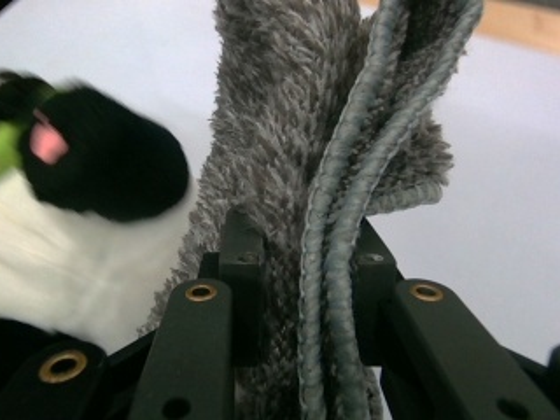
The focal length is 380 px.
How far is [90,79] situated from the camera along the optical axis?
0.358 meters

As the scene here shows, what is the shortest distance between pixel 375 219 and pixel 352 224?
16.6cm

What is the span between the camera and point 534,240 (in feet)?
0.714

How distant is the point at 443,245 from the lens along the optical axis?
0.740 feet

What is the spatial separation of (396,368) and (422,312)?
0.47 inches

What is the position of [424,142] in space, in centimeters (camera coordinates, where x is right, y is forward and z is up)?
(3.5, 9.3, 1.6)

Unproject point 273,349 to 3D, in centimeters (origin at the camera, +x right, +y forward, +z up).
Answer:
(-0.1, 8.4, -3.1)

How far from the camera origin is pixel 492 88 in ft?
0.878

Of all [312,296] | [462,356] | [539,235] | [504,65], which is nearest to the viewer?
[462,356]

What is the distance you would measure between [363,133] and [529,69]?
9.97 inches

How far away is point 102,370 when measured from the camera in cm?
5.4

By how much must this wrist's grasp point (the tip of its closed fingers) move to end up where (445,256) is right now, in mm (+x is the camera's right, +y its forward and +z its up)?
(92, 110, -20)

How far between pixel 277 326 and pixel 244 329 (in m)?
0.011

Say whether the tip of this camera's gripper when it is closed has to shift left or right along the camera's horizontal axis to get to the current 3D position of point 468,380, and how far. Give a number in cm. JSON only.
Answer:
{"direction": "right", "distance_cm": 2.2}

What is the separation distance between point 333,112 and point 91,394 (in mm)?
72

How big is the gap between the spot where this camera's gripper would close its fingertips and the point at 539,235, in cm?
17.7

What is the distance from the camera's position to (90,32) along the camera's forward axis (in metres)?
0.392

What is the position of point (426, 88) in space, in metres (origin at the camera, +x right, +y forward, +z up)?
(0.031, 0.083, 0.026)

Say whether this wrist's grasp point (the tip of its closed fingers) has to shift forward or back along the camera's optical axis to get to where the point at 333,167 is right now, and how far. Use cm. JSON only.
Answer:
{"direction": "back", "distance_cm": 3.1}

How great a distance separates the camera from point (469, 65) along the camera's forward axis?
27.9 cm

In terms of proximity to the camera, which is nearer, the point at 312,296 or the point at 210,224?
the point at 312,296

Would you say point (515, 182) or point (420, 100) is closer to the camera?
point (420, 100)

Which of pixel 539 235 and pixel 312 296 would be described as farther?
pixel 539 235

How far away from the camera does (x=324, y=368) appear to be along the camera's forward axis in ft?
0.256

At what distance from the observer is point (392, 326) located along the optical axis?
7.1cm

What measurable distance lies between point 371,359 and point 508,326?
16.1cm

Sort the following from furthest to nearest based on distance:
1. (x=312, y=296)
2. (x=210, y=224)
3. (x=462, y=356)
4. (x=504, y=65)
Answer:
(x=504, y=65) → (x=210, y=224) → (x=312, y=296) → (x=462, y=356)
